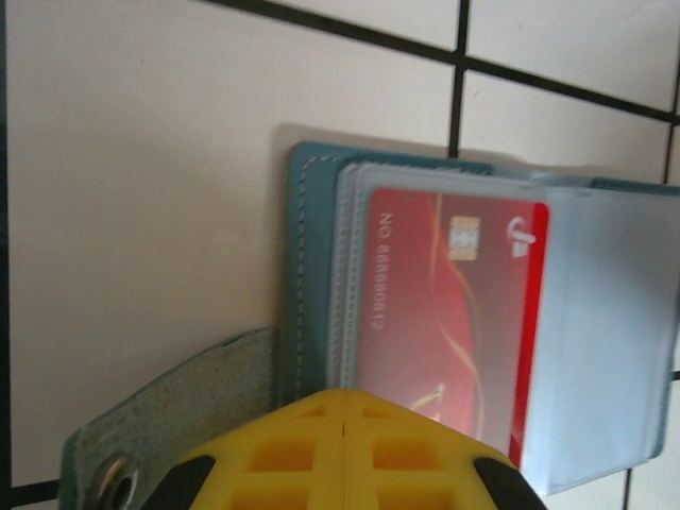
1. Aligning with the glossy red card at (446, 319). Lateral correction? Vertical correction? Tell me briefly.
About 2.6 centimetres right and 1.0 centimetres up.
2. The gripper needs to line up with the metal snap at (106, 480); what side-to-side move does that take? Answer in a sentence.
I'd say 4.4 centimetres left.
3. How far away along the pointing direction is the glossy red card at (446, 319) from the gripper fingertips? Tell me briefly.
Something like 2.1 centimetres.
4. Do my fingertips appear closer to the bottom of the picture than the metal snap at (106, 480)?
No.
